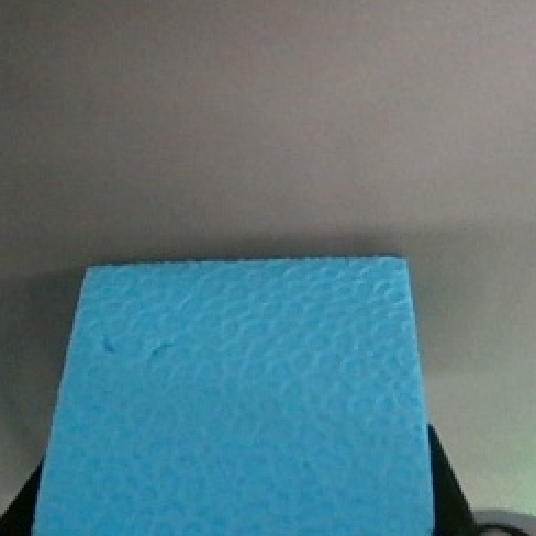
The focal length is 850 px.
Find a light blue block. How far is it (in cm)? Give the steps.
Position in the image: (236, 501)
Endpoints: (45, 464), (429, 464)
Apparent size = 429 - 45 = 384 px
Physical size ≈ 5.6 cm
Distance from the camera = focal length · physical size / apparent size = 850 · 5.6 / 384 = 12.4 cm
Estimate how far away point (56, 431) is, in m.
0.128
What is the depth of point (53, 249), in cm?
15.2
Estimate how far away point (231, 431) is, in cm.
12.8
